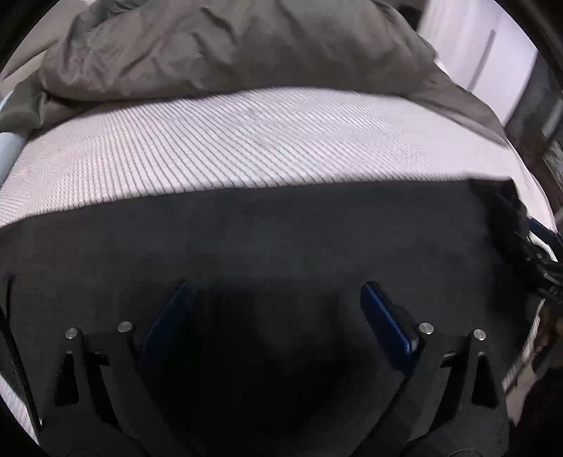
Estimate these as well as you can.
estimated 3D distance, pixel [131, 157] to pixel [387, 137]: 35 cm.
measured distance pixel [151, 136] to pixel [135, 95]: 13 cm.
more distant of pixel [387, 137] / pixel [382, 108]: Pixel [382, 108].
